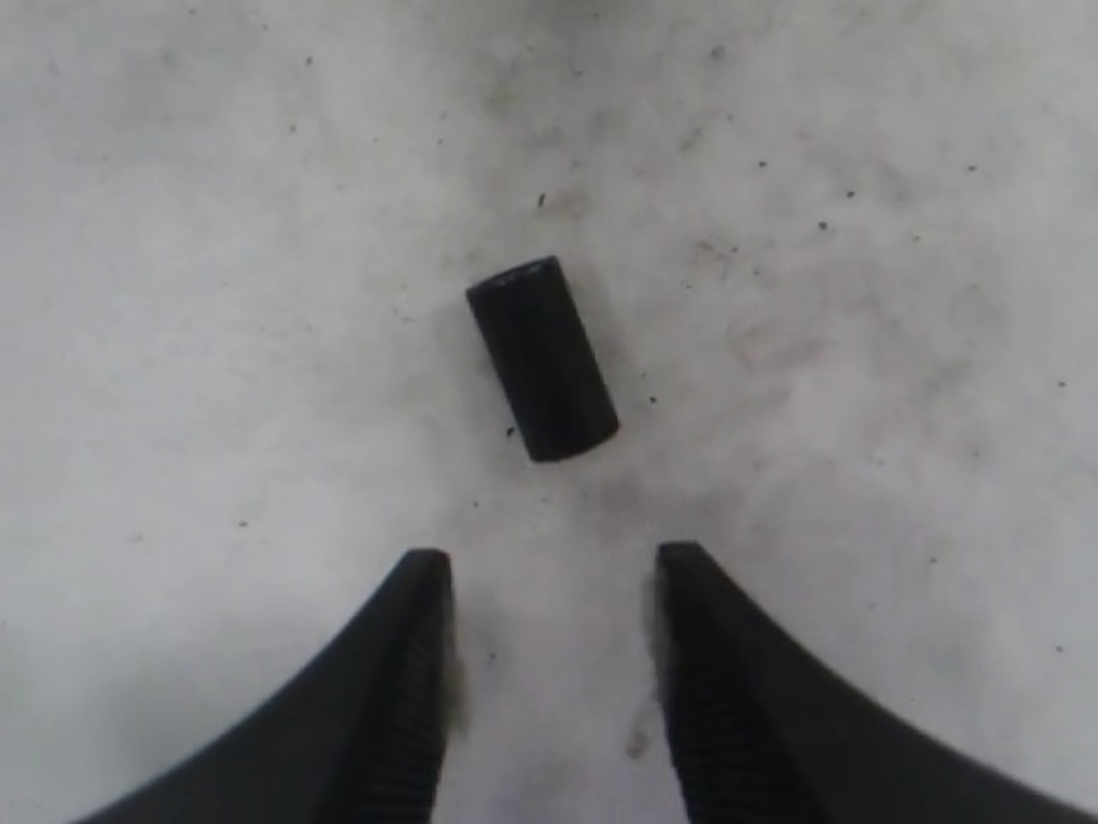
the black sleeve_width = 0.7 inches
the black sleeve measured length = 1.4 inches
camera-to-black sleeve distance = 5.8 inches
